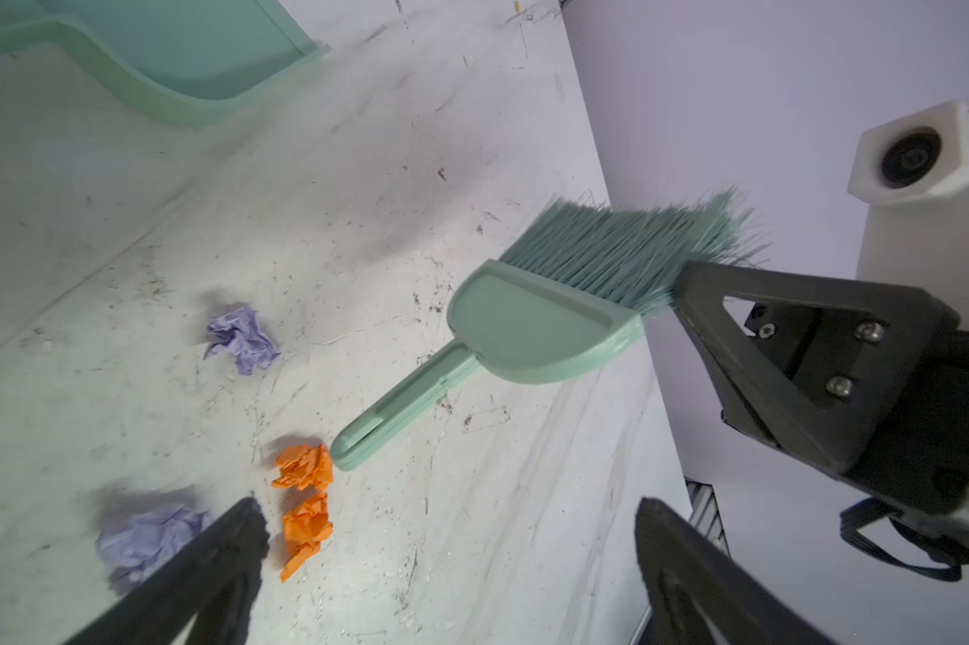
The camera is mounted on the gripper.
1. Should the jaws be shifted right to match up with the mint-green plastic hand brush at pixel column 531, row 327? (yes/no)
Yes.
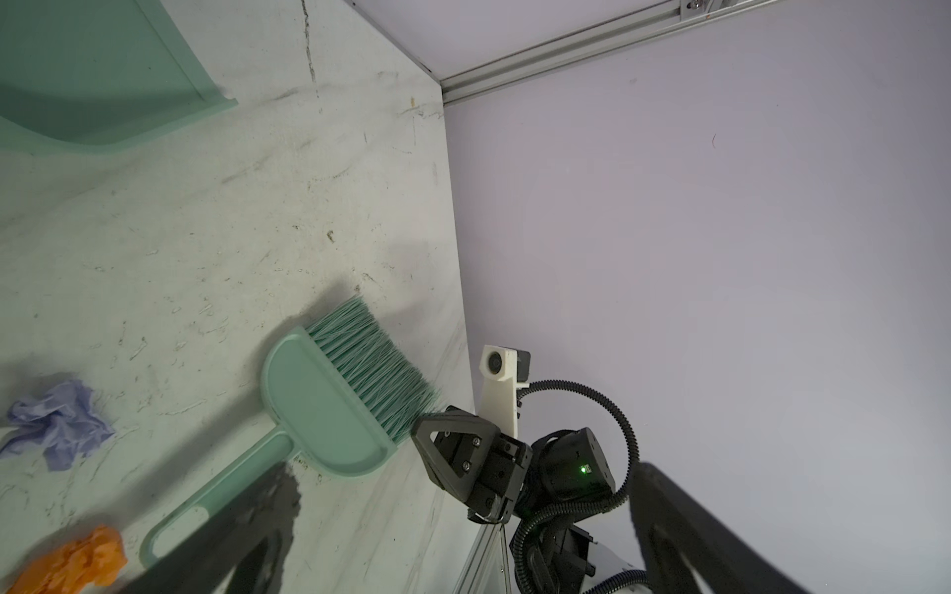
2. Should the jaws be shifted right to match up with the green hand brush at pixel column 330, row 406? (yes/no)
No.
